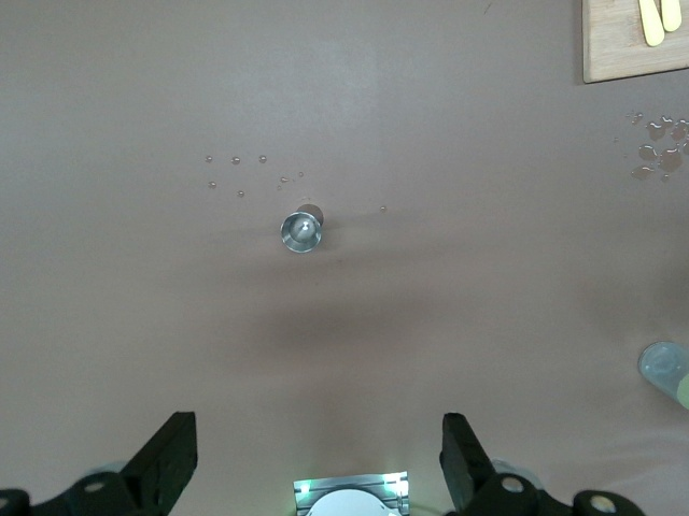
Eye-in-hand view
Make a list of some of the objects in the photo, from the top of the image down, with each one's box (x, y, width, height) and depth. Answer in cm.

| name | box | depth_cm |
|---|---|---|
| wooden cutting board | [582, 0, 107, 83] | 53.5 |
| yellow-handled utensil | [638, 0, 27, 47] | 52.6 |
| small metal cup | [281, 204, 43, 50] | 50.1 |
| clear plastic bottle | [638, 342, 51, 66] | 63.9 |

